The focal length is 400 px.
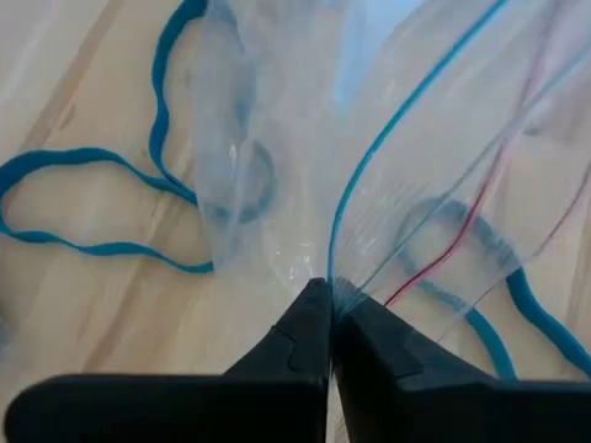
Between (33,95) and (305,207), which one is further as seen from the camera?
(33,95)

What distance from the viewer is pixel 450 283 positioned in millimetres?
208

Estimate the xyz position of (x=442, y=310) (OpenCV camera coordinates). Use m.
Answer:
(0.074, 0.045, 0.204)

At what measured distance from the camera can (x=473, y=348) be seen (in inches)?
7.80

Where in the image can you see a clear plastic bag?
[462,160]

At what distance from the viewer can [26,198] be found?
0.234 meters

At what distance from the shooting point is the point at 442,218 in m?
0.217

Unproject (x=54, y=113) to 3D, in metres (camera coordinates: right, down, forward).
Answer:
(-0.155, -0.069, 0.249)

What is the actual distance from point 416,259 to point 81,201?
194 mm

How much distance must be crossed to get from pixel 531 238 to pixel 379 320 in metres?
0.173

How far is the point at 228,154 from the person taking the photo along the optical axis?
0.235 metres

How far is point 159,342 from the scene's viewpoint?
8.14 inches

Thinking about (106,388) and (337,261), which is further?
(337,261)

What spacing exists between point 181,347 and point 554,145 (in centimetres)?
23.1

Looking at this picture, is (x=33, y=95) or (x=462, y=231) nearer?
(x=462, y=231)

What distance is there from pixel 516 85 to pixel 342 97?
0.101 m

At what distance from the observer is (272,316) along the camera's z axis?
20.8 centimetres

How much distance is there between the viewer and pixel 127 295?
0.704 ft
